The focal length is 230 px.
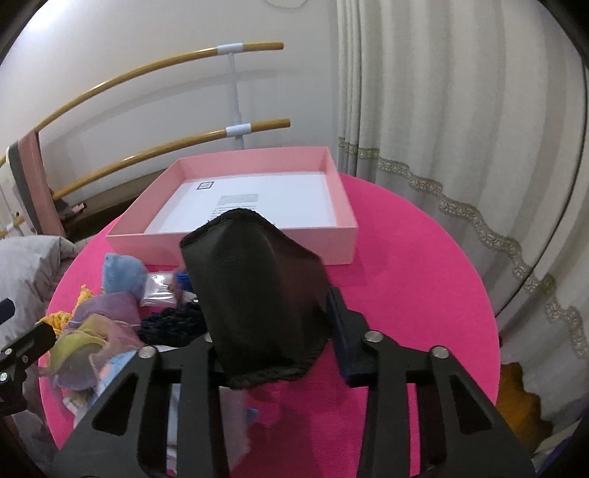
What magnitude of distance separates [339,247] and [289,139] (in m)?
1.509

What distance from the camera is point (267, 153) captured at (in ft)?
1.230

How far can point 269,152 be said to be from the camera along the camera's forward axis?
1.227 feet

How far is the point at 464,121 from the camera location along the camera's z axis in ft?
1.927

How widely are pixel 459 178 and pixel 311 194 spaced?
77.0 centimetres

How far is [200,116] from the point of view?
1.179 metres

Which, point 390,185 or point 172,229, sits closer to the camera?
point 172,229

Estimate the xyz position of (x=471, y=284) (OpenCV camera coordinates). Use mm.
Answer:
(191, 50, 183)

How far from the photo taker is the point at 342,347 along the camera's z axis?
7.6 centimetres

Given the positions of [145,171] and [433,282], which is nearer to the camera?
[433,282]

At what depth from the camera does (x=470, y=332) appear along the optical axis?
0.144 m

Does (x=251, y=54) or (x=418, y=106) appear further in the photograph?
(x=251, y=54)

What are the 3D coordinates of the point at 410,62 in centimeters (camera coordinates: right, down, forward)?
(55.8, -82.4, 71.9)

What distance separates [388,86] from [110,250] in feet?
4.081

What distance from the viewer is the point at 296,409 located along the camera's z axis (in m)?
0.121

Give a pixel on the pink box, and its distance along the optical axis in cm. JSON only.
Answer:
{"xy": [251, 162], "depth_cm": 38.4}

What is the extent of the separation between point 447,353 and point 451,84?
1.025 m

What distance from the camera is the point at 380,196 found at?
32.3 cm
